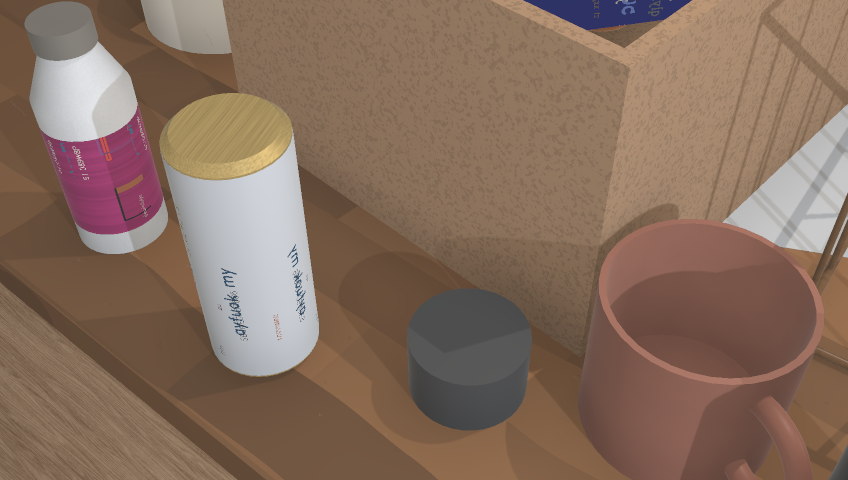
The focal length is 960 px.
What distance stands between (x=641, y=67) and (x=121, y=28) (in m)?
0.445

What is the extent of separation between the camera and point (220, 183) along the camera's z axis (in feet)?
1.205

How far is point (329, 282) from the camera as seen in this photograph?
503 mm

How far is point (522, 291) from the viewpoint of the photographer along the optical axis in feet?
1.548

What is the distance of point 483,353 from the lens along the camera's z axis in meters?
0.425

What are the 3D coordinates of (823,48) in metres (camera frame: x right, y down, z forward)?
(0.213, -0.102, 0.509)

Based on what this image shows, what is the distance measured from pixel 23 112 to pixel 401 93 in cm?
28.8

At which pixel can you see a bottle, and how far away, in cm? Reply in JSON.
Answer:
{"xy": [93, 132], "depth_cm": 46.1}

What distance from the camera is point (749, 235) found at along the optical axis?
0.411m

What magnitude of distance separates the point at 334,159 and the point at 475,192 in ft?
0.367

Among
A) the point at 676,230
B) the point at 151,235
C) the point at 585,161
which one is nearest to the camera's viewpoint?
the point at 585,161

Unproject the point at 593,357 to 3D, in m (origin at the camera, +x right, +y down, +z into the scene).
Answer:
(0.072, 0.050, 0.406)

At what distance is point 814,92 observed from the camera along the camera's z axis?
0.538 metres

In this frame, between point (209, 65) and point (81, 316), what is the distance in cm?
22.2

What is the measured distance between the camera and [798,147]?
0.571 m

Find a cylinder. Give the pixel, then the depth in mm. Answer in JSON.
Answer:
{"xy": [468, 358], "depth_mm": 423}

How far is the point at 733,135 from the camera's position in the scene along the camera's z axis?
47.1 cm

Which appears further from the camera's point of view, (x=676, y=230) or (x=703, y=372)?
(x=703, y=372)

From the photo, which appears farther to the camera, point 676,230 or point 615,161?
point 676,230
